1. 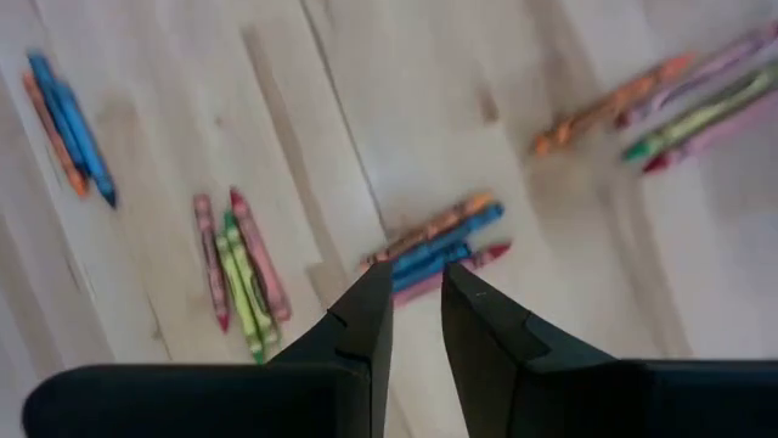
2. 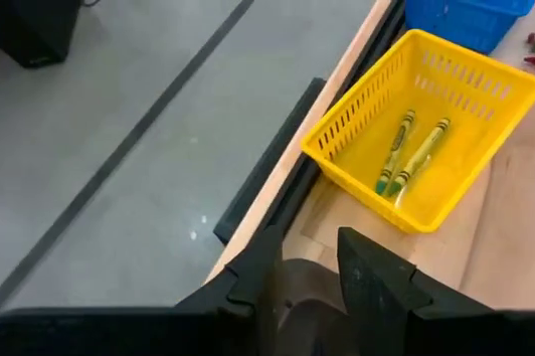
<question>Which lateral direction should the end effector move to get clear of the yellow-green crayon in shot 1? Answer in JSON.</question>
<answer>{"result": "right"}</answer>
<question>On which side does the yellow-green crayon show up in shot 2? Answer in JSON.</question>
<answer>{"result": "right"}</answer>
